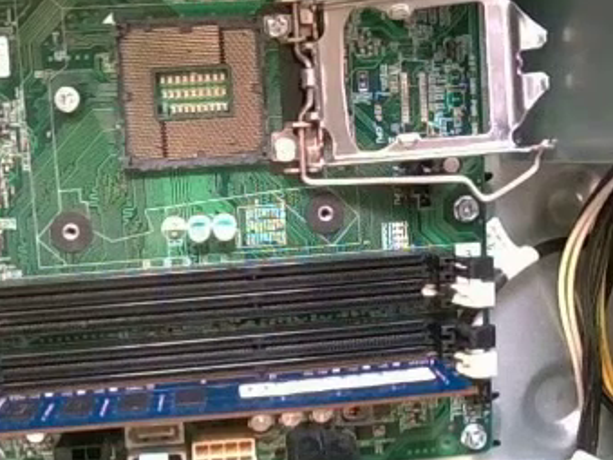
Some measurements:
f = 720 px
Based on this photo, what's the distance between point [17, 80] and point [556, 326] (inches)? Answer in a sentence. Answer: It comes to 7.3 in.
What's the z-distance of point [17, 80] from the camera (inches)? Tell me briefly. Answer: 7.9 in from the camera.
Depth estimate for point [391, 194], please. Use inches. Tell me briefly. Answer: Estimated at 8.6 in.
Point [393, 310] is how far from the camera (inches)? Tell me briefly. Answer: About 8.5 in from the camera.
From the camera's point of view, which is nearer: point [152, 430] or point [556, 326]? Answer in a sentence. Answer: That would be point [152, 430].
What distance is there between point [167, 230] and point [393, 310] (inches)? Tell me briefly. Answer: Just about 2.8 in.
